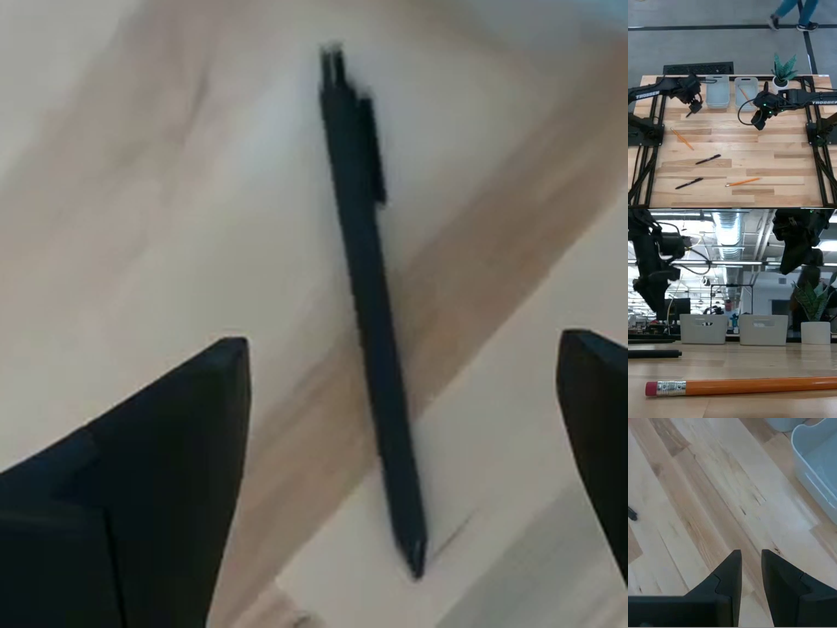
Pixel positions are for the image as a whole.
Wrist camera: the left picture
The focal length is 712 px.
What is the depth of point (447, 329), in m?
0.194
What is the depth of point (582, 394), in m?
0.097
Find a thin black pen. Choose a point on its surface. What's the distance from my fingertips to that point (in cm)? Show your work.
Where the fingertips would meet: at (400, 366), depth ≈ 11.0 cm
Thin black pen: at (368, 278), depth ≈ 19.1 cm
Ahead = object depth − fingertip depth = 19.1 − 11.0 = 8.1 cm
Right of the fingertips ≈ -0.1 cm
Down from the fingertips ≈ -0.9 cm
Straight-line distance = √(ahead² + right² + down²) = √(8.1² + (-0.1)² + (-0.9)²) = 8.2 cm
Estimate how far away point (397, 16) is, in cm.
18.8
